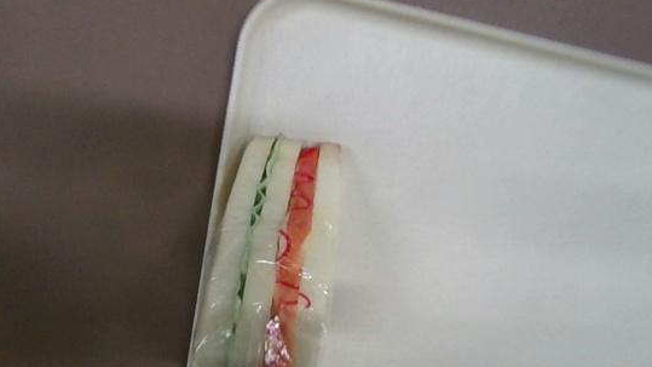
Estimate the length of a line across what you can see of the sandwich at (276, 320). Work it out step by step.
Physical span ≈ 4.9 cm
Edge pixels: (205, 309), (324, 329)
Span in the image = sqrt((324 - 205)^2 + (329 - 309)^2) = 121 px
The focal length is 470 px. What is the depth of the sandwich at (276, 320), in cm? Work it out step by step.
Depth = focal length * physical span / span in the image = 470 * 4.9 / 121 = 19.0 cm
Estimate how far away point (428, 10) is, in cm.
23.2
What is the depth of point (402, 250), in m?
0.260
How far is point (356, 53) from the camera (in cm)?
23.5
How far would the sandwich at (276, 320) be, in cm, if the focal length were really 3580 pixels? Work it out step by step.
Depth = focal length * physical span / span in the image = 3580 * 4.9 / 121 = 145.0 cm
